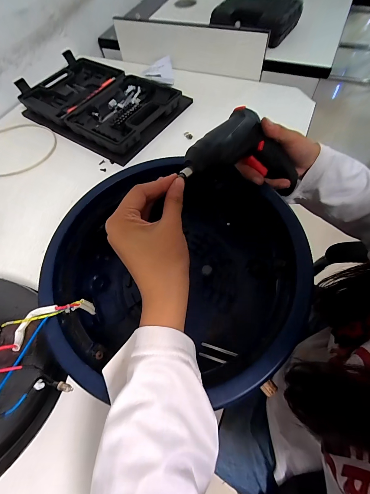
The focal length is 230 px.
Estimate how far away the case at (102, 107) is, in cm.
55.8
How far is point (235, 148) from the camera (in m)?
0.261
